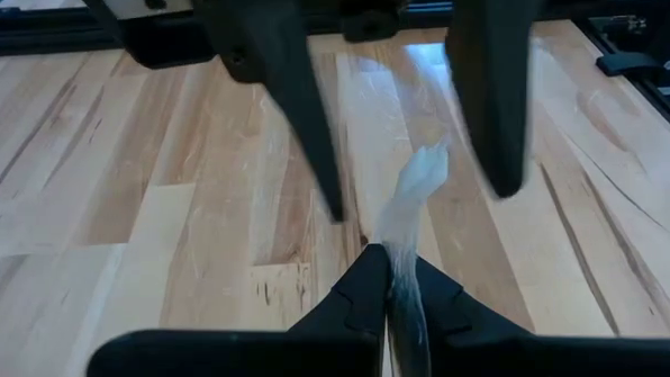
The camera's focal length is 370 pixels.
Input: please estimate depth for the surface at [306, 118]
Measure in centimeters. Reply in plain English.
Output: The camera is 9.6 cm from the surface at [306, 118].
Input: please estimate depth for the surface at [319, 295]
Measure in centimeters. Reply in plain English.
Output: The camera is 22.9 cm from the surface at [319, 295].
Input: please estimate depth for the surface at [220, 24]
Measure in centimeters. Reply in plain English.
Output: The camera is 11.2 cm from the surface at [220, 24].
